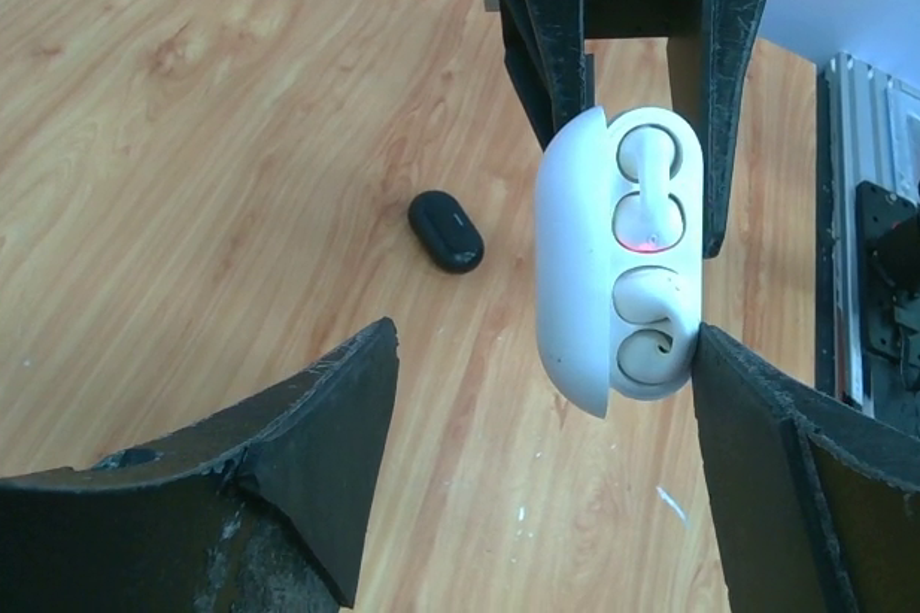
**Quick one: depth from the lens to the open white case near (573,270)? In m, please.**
Approx. 0.130 m.

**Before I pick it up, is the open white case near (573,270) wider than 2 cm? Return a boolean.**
True

